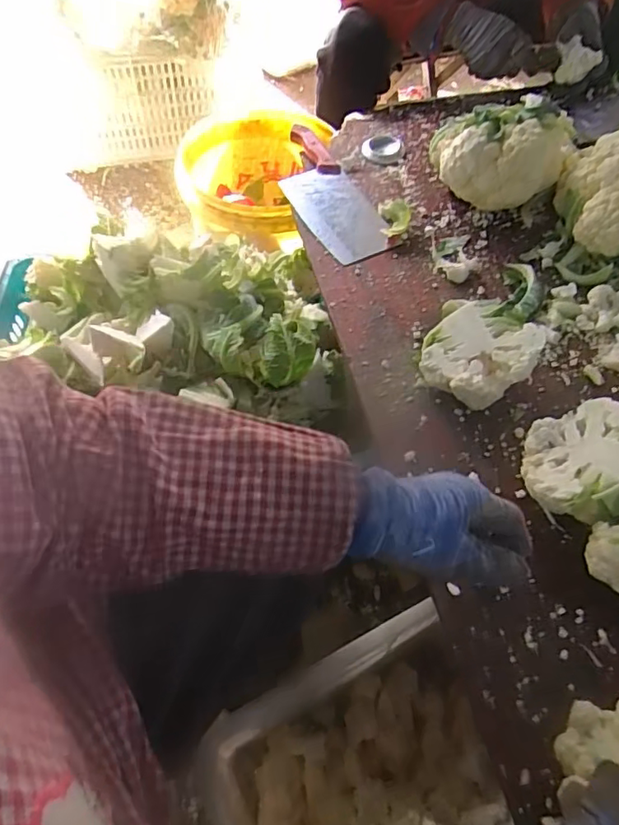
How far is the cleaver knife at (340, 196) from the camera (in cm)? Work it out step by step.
Opposite edges: (291, 130), (389, 247)
Actual span parallel to the image plane ≈ 20.9 cm
Span in the image = sqrt((389 - 291)^2 + (247 - 130)^2) = 153 px
Focal length ≈ 560 px
Distance from the camera = focal length * actual span / span in the image = 560 * 20.9 / 153 = 76.5 cm
